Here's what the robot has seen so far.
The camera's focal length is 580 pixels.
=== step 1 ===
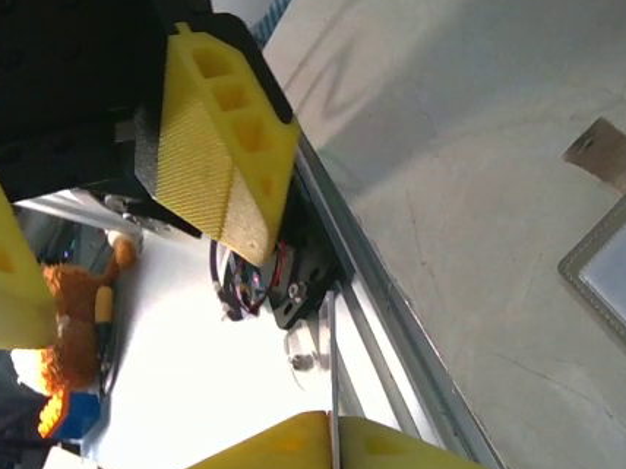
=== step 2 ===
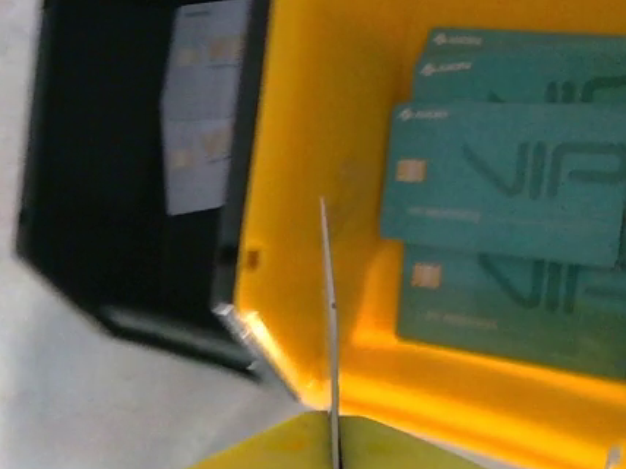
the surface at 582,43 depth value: 0.193 metres.
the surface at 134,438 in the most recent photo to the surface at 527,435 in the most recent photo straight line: 0.222 metres.
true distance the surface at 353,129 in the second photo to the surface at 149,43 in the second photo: 0.128 metres.
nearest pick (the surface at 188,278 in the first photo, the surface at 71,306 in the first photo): The surface at 188,278 in the first photo.
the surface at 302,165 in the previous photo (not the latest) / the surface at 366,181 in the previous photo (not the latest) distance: 0.093 metres.
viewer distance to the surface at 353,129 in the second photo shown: 0.203 metres.
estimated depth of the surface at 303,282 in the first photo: 0.406 metres.
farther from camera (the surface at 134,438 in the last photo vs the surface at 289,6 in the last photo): The surface at 134,438 in the last photo.
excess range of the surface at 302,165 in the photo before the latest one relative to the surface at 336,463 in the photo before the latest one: 0.404 metres.
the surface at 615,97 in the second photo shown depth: 0.186 metres.
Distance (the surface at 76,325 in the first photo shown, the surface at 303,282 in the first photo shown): 0.450 metres.
